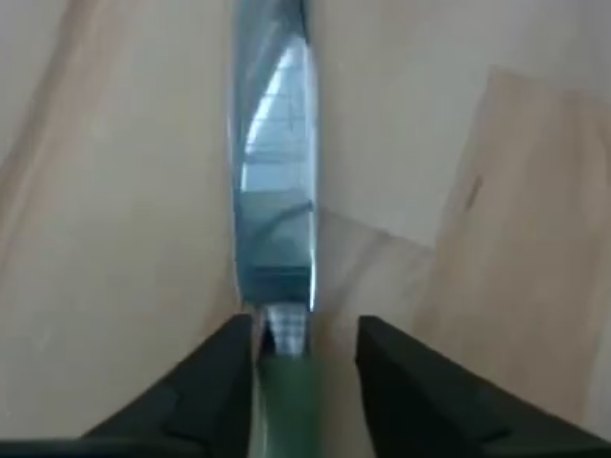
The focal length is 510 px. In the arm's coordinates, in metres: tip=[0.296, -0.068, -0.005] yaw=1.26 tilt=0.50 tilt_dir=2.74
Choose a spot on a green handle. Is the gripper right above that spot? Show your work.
Green handle: at (287, 421)
Where the gripper would land: (306, 335)
Gap right in the image ≈ -0.004 m
Gap up in the image ≈ -0.017 m
Image right, in the arm's axes = (cos(yaw), sin(yaw)) = (cos(1.26), sin(1.26)) = (0.306, 0.952)
Image up, in the arm's axes = (-sin(yaw), cos(yaw)) = (-0.952, 0.306)
Move = gap right · image right + gap up · image up = -0.004 · (0.306, 0.952) + (-0.017) · (-0.952, 0.306) = (0.015, -0.009) m
New position = tip + move = (0.296, -0.068) + (0.015, -0.009) = (0.311, -0.077) m
Distance to move = √(0.015² + (-0.009)²) = 0.017 m
Lined up (within 0.02 m)? 0.017 < 0.02, so yes
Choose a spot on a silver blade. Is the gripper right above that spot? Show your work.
Silver blade: at (275, 197)
Where the gripper would land: (306, 335)
Gap right in the image ≈ -0.007 m
Gap up in the image ≈ 0.029 m
Image right, in the arm's axes = (cos(yaw), sin(yaw)) = (cos(1.26), sin(1.26)) = (0.306, 0.952)
Image up, in the arm's axes = (-sin(yaw), cos(yaw)) = (-0.952, 0.306)
Move = gap right · image right + gap up · image up = -0.007 · (0.306, 0.952) + 0.029 · (-0.952, 0.306) = (-0.030, 0.002) m
New position = tip + move = (0.296, -0.068) + (-0.030, 0.002) = (0.266, -0.066) m
Distance to move = √((-0.030)² + 0.002²) = 0.030 m
Lined up (within 0.02 m)? 0.030 ≥ 0.02, so no
